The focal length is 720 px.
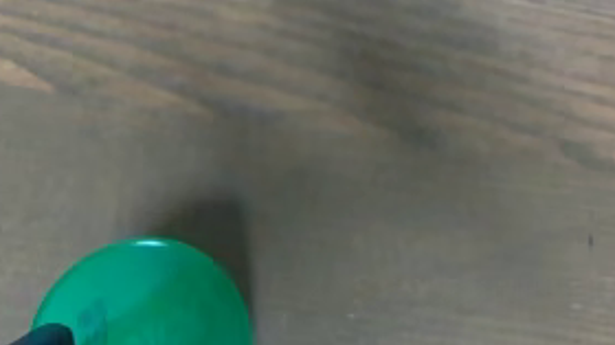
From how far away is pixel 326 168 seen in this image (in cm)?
32.7

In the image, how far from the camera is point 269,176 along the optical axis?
32.4 centimetres

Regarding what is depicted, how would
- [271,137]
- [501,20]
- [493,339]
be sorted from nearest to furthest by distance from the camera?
[493,339], [271,137], [501,20]

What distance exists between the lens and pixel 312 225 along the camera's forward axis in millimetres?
319

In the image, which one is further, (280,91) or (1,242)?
(280,91)

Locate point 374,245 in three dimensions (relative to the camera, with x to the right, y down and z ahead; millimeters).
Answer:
(30, 31, 318)

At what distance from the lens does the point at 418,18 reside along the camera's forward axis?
1.166 feet

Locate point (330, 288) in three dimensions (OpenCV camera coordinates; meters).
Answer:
(0.011, 0.049, 0.311)

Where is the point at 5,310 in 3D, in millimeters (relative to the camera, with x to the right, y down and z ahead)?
(-120, 55, 300)

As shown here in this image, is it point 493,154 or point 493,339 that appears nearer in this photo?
point 493,339

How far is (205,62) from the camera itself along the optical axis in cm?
34.0

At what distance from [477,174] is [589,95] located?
2.98 inches

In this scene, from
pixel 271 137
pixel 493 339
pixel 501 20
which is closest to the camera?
pixel 493 339

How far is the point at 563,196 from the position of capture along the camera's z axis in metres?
0.33

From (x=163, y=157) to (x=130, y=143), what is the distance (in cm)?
1.6

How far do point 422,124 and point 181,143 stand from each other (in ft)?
0.37

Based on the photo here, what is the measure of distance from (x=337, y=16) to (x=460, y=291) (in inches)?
5.71

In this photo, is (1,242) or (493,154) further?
(493,154)

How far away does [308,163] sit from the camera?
1.075ft

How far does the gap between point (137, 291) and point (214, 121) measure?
0.12 metres

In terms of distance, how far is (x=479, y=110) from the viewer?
0.34 meters

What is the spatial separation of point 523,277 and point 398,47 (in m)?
0.12

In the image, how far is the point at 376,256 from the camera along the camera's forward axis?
1.036 ft
